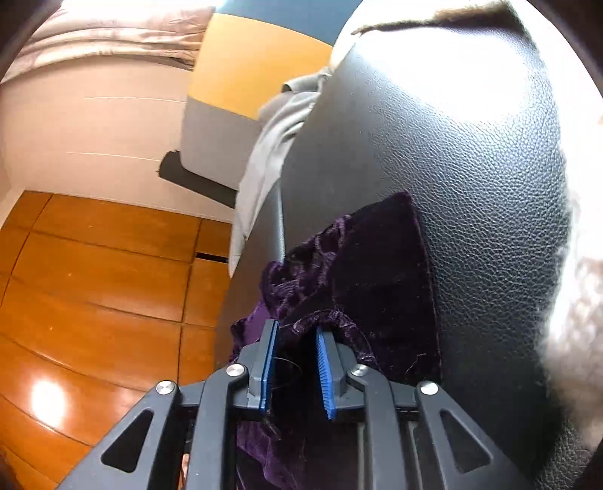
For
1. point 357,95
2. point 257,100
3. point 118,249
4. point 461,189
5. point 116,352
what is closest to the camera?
point 461,189

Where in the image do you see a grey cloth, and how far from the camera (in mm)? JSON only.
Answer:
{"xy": [271, 143], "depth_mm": 623}

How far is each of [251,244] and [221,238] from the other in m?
1.041

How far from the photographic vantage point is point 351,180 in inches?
7.08

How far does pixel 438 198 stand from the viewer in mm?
100

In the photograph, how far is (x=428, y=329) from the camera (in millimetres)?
96

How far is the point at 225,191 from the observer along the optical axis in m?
1.086

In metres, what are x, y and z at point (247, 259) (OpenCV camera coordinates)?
(-0.108, -0.011, 0.515)

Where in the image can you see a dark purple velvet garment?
[377,264]

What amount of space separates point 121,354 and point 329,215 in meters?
1.232

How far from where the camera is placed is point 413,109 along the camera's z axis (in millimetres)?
115

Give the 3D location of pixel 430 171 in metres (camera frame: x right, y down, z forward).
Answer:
(0.074, -0.050, 0.105)

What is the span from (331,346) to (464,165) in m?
0.107

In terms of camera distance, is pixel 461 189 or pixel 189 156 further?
pixel 189 156

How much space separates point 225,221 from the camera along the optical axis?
5.052 ft

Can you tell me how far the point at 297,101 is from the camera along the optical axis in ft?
1.834

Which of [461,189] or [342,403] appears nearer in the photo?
[342,403]

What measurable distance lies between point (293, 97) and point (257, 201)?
0.359m

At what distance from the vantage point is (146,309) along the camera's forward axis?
1051 millimetres
